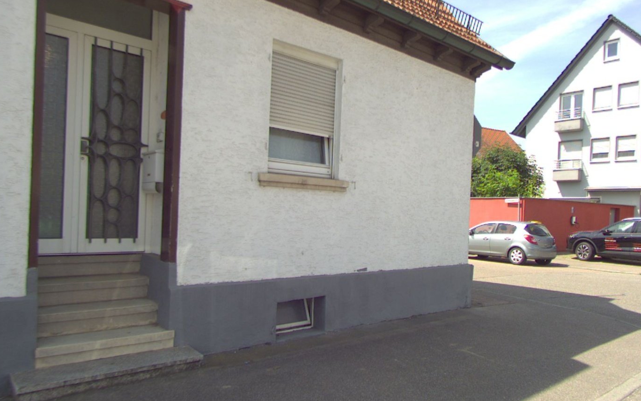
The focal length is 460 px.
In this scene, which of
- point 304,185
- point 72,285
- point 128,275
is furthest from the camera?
point 304,185

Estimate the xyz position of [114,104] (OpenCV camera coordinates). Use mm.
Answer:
(-2237, -999, 4971)

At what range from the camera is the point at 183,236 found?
4267mm

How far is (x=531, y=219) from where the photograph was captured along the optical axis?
53.5 ft

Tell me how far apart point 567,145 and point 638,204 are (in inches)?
196

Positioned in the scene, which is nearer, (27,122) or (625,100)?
(27,122)

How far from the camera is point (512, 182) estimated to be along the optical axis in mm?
20702

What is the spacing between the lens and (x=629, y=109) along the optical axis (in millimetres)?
25569

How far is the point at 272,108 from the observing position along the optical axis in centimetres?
502

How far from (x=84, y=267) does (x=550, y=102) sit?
29.9m

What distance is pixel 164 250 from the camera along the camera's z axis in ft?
14.3

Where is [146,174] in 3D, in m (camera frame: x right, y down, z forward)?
(-1.79, -0.26, 4.70)

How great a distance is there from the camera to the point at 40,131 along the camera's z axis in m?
3.46

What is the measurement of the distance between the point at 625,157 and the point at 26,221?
29093 millimetres

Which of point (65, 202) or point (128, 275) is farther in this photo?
point (128, 275)

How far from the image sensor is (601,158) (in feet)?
87.1

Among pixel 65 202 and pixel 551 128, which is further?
pixel 551 128

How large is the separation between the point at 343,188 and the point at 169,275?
231 cm

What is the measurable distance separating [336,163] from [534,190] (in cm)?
2183

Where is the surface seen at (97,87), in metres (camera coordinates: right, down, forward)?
(-2.17, -1.05, 4.46)

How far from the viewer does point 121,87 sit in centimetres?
465

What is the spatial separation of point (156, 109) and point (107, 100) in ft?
1.54

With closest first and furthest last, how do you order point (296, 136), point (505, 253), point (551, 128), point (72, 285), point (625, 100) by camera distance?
point (72, 285), point (296, 136), point (505, 253), point (625, 100), point (551, 128)
